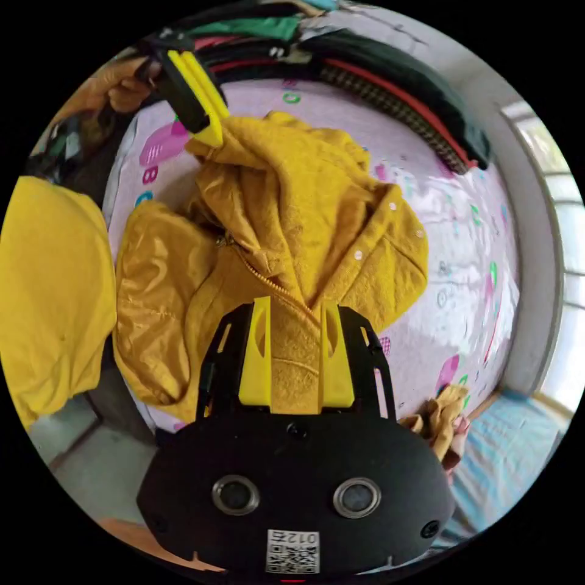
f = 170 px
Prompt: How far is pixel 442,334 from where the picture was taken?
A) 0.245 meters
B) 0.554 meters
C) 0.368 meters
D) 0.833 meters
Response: C

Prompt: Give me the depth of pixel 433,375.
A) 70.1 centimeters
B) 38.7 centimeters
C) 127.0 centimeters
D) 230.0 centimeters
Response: B

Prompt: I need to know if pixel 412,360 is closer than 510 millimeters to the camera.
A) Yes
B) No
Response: A

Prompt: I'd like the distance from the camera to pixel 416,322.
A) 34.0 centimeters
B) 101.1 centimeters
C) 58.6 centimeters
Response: A

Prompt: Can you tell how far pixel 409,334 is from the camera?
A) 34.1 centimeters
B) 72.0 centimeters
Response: A

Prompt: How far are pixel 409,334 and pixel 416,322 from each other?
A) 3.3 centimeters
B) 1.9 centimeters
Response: A

